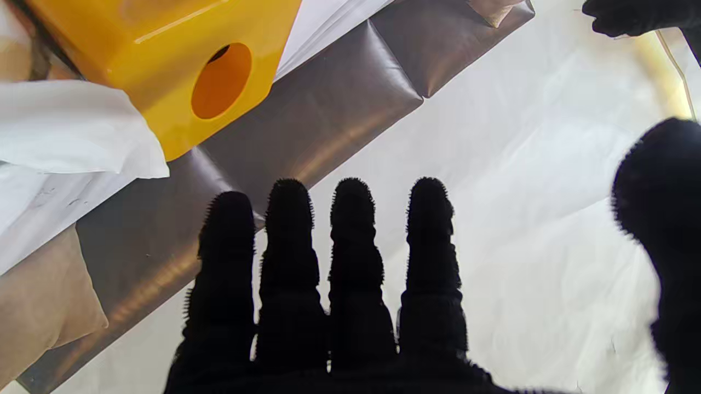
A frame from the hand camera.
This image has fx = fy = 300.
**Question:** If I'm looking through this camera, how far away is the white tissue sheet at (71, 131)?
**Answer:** about 15.4cm

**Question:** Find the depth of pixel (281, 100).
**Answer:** about 52.4cm

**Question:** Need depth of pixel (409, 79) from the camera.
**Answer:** about 59.7cm

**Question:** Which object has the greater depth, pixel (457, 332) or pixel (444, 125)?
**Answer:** pixel (444, 125)

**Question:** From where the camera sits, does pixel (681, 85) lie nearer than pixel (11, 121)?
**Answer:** no

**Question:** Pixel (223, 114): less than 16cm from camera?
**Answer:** no

